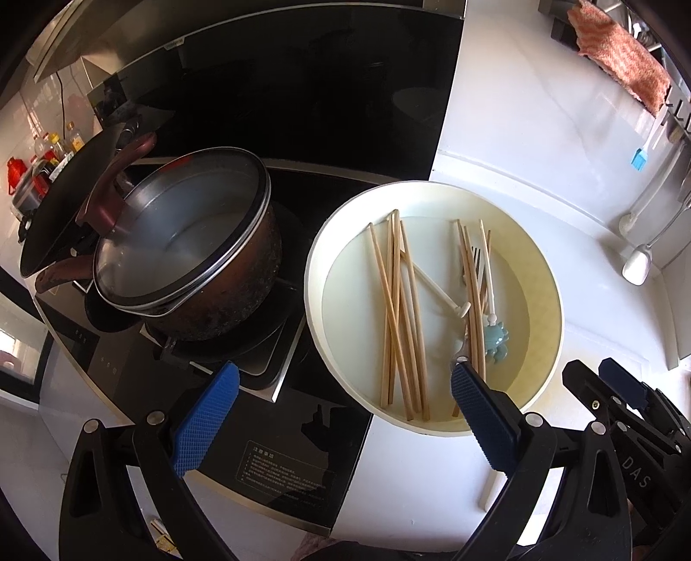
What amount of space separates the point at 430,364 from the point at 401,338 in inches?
1.66

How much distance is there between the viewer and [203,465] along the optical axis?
0.749 ft

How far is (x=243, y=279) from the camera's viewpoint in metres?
0.203

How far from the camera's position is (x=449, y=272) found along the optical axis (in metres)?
0.312

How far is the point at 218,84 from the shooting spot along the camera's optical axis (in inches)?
12.57

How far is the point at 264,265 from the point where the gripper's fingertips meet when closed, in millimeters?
129

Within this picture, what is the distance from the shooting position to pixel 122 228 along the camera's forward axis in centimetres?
21.2

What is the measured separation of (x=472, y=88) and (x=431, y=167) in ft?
0.520

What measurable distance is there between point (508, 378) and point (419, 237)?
0.210 m

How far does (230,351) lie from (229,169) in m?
0.189

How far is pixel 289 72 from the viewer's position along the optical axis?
28.7 cm

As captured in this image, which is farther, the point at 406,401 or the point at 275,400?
the point at 275,400

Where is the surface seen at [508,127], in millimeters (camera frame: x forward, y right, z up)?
(318, 273, 268)

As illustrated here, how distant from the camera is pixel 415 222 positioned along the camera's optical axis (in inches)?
13.61

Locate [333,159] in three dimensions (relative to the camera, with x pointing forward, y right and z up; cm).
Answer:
(41.6, -2.1, 22.1)

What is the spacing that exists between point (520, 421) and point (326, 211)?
373 mm

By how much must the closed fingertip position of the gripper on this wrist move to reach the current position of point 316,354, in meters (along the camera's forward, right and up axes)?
(0.163, -0.033, -0.041)

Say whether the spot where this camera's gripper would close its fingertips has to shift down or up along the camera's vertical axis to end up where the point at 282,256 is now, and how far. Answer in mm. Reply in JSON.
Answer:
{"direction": "up", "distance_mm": 69}

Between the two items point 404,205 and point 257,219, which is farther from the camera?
point 404,205

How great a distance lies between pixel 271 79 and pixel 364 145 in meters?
0.187

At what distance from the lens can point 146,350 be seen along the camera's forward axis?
11.52 inches

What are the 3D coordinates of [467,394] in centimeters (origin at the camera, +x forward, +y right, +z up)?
(9.0, 4.8, -4.2)

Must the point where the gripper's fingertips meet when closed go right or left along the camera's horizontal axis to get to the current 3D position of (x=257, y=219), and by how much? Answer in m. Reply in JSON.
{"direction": "left", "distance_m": 0.064}

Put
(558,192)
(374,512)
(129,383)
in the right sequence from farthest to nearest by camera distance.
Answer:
(558,192), (129,383), (374,512)

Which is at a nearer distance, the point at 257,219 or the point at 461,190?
the point at 257,219

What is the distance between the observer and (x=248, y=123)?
387 millimetres

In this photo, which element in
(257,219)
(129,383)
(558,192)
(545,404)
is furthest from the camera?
(558,192)
